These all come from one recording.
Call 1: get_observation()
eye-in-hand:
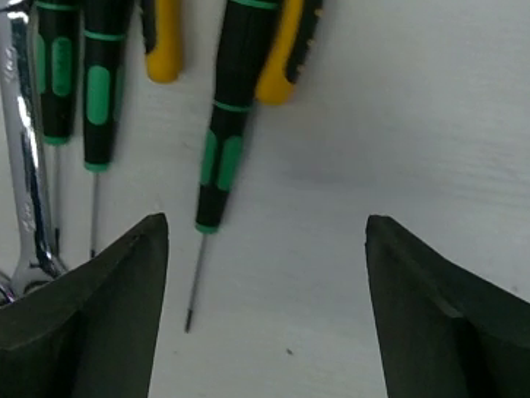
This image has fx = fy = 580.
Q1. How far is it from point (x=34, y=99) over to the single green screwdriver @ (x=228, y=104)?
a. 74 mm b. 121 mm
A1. a

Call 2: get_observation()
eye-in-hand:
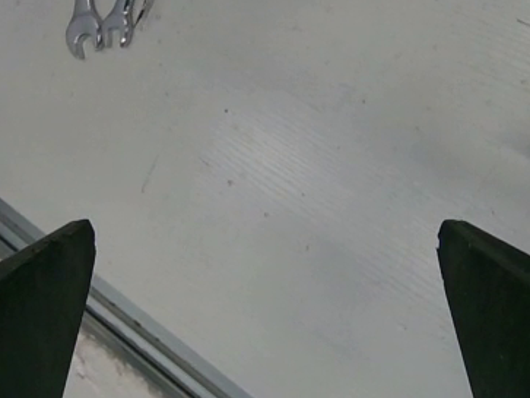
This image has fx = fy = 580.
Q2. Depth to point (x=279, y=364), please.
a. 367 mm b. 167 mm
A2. a

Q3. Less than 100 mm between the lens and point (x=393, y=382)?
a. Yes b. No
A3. b

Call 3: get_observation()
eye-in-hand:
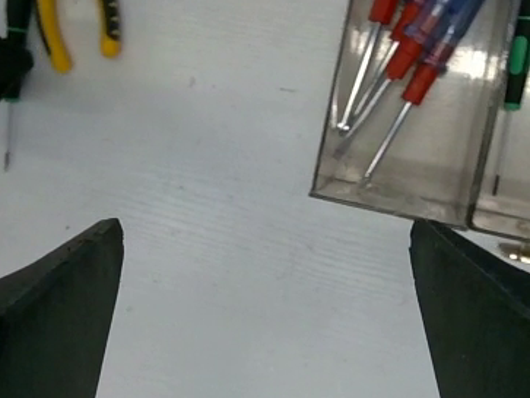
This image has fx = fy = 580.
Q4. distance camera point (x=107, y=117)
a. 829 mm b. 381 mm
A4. b

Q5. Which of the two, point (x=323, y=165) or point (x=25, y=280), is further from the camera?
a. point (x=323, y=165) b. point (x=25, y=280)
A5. a

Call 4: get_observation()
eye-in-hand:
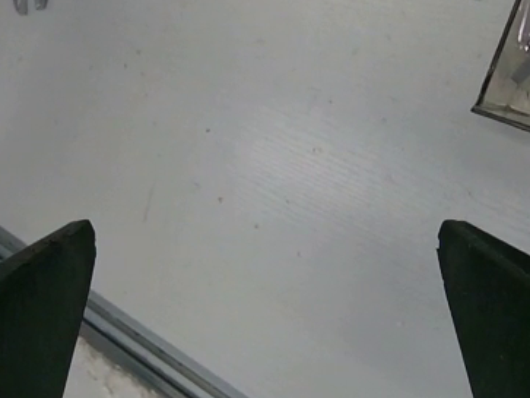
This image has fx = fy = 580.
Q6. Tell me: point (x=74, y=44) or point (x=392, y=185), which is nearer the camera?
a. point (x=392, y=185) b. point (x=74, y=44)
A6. a

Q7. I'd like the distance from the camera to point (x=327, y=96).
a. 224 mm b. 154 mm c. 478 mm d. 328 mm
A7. d

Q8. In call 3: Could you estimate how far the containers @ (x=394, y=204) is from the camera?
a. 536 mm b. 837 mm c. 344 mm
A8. c

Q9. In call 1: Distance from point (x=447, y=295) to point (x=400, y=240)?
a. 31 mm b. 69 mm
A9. a

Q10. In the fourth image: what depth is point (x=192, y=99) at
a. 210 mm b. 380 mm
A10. b

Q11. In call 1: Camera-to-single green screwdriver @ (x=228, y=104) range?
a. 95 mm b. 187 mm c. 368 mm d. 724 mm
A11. b

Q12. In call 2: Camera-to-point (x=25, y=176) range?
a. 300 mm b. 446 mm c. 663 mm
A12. b

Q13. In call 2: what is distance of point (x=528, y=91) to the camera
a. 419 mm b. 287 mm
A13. b

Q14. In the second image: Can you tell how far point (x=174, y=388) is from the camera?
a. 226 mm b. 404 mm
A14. b

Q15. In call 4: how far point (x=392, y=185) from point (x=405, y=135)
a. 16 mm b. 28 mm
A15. b

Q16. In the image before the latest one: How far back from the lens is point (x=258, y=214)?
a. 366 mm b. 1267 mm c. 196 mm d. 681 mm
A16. a

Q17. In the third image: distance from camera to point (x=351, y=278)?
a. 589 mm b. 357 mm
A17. b

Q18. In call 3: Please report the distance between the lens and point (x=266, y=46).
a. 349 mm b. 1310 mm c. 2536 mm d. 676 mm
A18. a

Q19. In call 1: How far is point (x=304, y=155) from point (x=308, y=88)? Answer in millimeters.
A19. 24 mm

